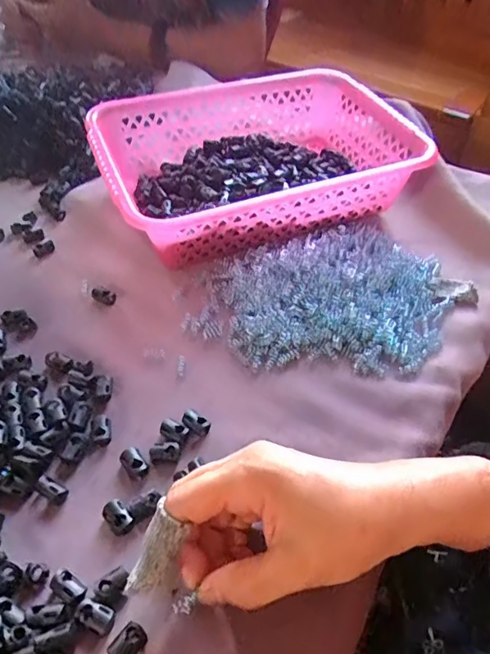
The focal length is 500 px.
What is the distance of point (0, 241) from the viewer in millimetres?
491

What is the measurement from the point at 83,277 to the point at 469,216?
39.1cm

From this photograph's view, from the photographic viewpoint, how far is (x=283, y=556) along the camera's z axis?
0.785 ft

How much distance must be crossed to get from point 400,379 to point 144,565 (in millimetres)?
235

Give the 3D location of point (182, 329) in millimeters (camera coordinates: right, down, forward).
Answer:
(-52, 2, 417)

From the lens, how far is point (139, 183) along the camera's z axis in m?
0.55

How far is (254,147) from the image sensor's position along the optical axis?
0.57 meters

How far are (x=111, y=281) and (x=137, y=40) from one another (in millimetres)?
515

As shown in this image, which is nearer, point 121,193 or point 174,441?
point 174,441

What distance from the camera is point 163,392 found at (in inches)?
14.73

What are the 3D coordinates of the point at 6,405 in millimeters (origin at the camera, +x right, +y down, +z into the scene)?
(-168, 55, 352)

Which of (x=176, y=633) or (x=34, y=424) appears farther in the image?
(x=34, y=424)

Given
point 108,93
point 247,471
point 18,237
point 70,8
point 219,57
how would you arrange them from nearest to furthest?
point 247,471 < point 18,237 < point 108,93 < point 70,8 < point 219,57

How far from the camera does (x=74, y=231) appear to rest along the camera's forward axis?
50.6 centimetres

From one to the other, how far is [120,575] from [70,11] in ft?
2.70

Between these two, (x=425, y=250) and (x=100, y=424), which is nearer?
(x=100, y=424)

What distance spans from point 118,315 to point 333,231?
22.9 centimetres

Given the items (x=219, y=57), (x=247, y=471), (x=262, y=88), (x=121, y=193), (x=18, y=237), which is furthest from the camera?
(x=219, y=57)

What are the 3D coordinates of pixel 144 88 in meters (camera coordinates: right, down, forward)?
(-0.142, -0.338, 0.707)

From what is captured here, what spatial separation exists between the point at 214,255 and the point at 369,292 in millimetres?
147

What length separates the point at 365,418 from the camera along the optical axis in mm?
359

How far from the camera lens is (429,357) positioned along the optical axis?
40.0 centimetres

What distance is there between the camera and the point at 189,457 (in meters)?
0.33
